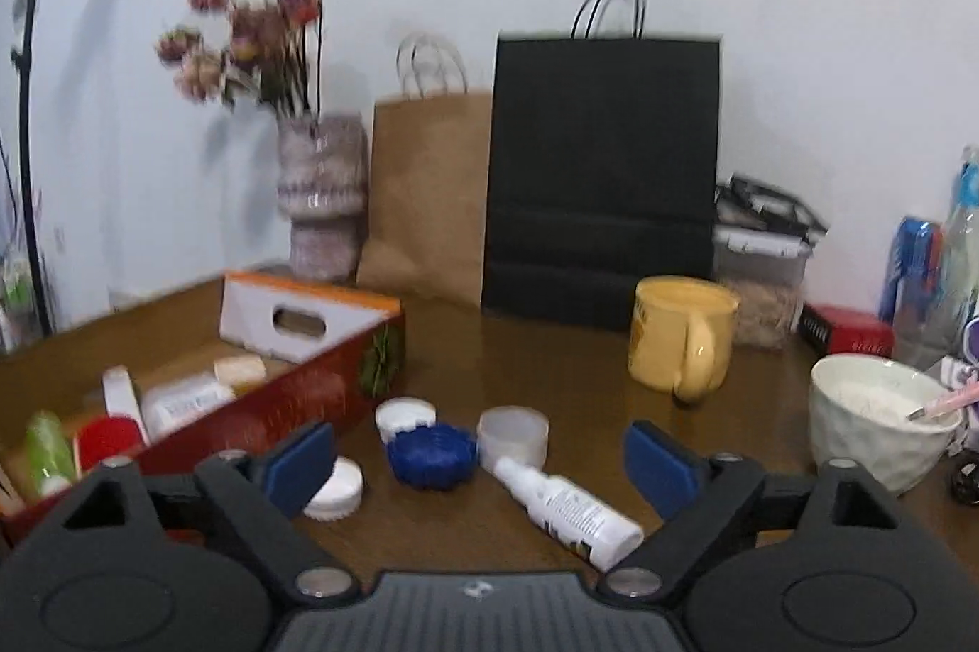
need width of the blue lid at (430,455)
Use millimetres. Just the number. 53
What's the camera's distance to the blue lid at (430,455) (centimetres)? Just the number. 30
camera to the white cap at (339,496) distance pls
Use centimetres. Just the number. 27
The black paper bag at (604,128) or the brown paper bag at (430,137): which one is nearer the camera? black paper bag
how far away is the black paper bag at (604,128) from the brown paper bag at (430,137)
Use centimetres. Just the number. 24
